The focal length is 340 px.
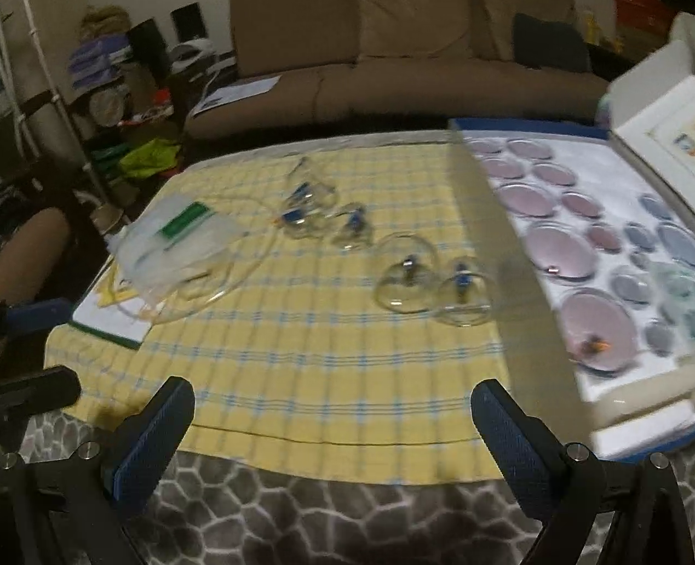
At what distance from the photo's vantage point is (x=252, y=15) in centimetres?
121.8

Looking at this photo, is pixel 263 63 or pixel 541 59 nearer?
pixel 541 59

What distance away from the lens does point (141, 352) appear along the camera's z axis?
325mm

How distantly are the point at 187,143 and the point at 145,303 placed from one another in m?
1.030

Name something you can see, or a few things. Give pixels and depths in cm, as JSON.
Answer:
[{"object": "open case", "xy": [614, 257], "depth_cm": 22.4}, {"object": "yellow cloth", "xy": [285, 355], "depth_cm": 30.4}]

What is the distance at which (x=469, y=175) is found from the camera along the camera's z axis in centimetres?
34.7

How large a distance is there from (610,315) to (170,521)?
37.8 centimetres

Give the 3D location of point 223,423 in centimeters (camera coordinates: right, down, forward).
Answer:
(-10.6, 12.2, 25.9)

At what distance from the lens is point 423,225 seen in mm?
410

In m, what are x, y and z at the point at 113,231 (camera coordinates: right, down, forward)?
(-0.884, -0.193, 1.046)

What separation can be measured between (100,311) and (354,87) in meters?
0.987

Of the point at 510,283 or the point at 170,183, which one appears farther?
the point at 170,183

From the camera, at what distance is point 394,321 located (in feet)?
1.041

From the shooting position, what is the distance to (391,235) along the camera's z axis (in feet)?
1.325

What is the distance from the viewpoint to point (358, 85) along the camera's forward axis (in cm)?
98.5

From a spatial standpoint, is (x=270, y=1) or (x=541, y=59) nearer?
(x=541, y=59)

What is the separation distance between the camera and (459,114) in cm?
96.3

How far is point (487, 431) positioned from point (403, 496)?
0.155 metres
